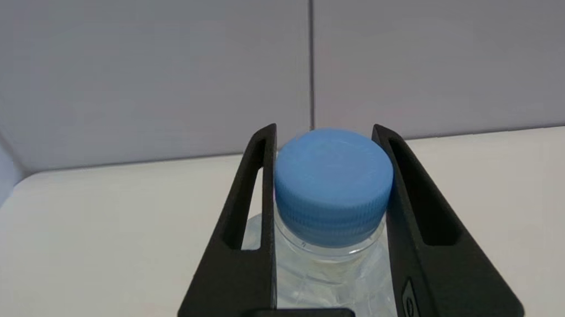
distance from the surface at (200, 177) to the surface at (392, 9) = 0.323 metres.
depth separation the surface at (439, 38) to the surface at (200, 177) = 0.081 metres.
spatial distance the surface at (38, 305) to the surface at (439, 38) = 0.524 metres.
